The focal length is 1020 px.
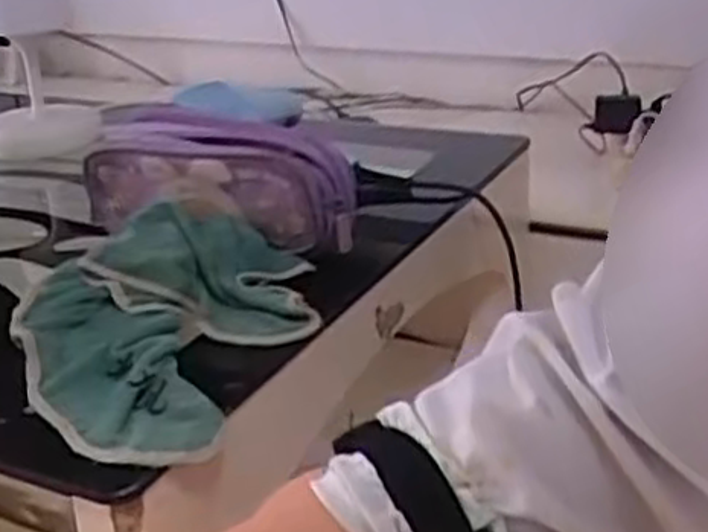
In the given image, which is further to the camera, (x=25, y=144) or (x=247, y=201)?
(x=25, y=144)

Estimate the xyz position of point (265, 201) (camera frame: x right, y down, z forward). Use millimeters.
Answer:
(-66, -48, 758)

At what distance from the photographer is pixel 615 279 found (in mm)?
372

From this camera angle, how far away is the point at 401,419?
382mm

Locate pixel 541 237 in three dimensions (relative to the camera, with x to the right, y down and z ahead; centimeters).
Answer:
(19.5, -3.0, 107.8)

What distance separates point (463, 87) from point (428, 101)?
5.4 cm

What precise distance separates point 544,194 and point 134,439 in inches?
30.53

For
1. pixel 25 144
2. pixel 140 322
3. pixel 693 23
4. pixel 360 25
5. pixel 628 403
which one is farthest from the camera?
pixel 360 25

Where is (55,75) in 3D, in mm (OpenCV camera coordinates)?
(-495, -316, 1676)

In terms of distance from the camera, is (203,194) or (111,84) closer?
(203,194)

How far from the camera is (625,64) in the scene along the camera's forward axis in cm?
128.0

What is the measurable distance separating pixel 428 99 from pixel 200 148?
68.9 cm

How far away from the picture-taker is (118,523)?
0.554 m

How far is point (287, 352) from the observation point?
66.6 centimetres

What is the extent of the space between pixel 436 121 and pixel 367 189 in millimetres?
508

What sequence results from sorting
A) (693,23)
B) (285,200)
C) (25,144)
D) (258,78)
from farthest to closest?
(258,78)
(693,23)
(25,144)
(285,200)

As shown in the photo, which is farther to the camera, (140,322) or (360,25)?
(360,25)

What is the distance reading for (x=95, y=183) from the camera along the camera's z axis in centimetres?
84.2

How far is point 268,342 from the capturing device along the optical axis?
0.677 m

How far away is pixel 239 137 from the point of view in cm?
76.8

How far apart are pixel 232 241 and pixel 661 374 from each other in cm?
45.8

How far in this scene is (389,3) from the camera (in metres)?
1.353

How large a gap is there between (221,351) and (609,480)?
353 mm
